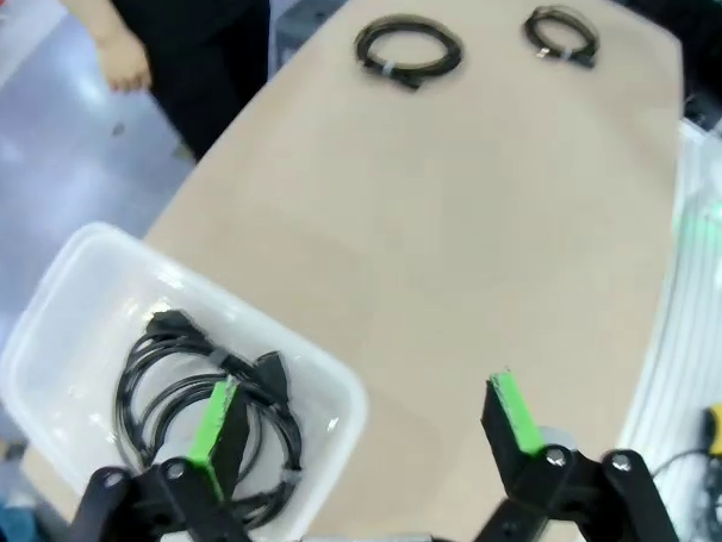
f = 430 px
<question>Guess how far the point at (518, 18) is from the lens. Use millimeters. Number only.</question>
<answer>623</answer>
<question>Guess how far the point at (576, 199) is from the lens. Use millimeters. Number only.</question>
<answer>491</answer>
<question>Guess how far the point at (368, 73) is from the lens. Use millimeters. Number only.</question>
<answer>572</answer>
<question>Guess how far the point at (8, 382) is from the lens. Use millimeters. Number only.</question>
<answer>310</answer>
